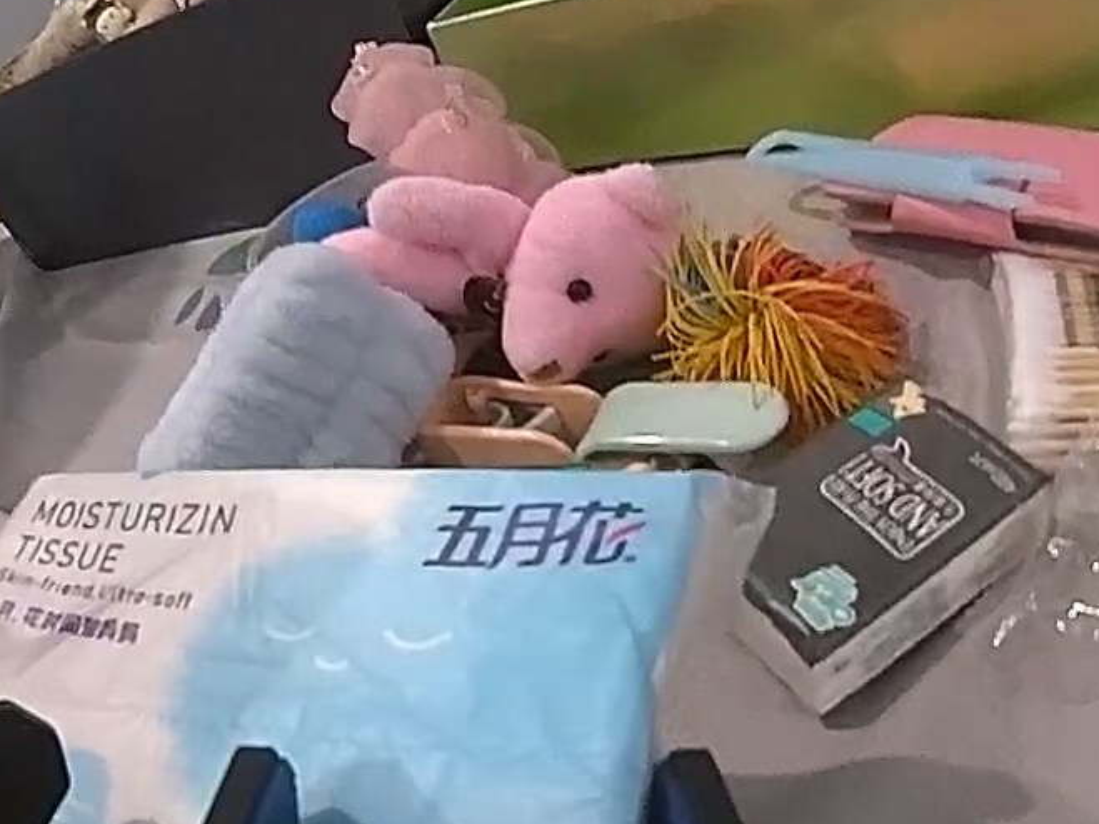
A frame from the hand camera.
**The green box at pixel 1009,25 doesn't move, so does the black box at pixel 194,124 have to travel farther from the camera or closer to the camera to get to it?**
closer

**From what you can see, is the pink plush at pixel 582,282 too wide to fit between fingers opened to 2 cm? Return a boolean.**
true

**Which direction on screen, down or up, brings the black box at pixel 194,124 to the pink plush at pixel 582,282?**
down

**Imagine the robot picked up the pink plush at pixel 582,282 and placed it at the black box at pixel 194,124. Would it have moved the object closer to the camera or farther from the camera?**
farther

